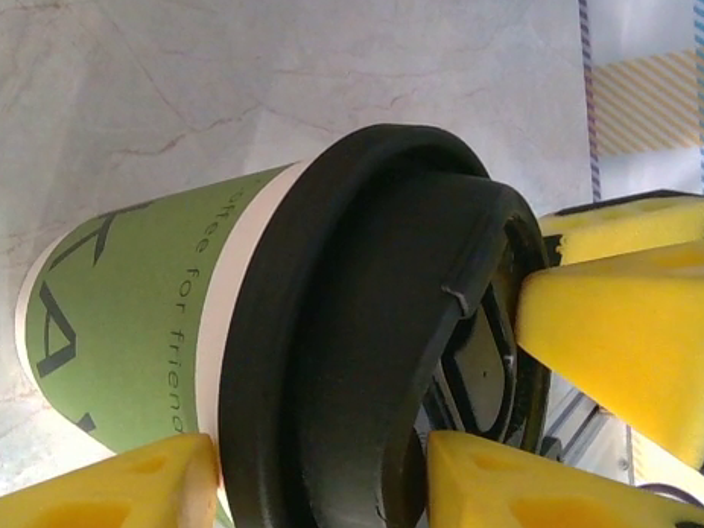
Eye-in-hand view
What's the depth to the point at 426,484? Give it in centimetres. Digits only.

9.3

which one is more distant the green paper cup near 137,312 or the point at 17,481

point at 17,481

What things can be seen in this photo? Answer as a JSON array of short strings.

["green paper cup", "black plastic lid", "yellow gripper fingers", "pale marble-look surface", "patterned area with stripes"]

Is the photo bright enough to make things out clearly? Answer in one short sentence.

Yes, the scene is lit well enough to make out the main things clearly.

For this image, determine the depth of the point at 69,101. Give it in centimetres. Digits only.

16.8

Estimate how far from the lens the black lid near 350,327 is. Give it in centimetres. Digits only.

8.3

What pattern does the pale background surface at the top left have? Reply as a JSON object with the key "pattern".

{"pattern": "marble-like veins"}

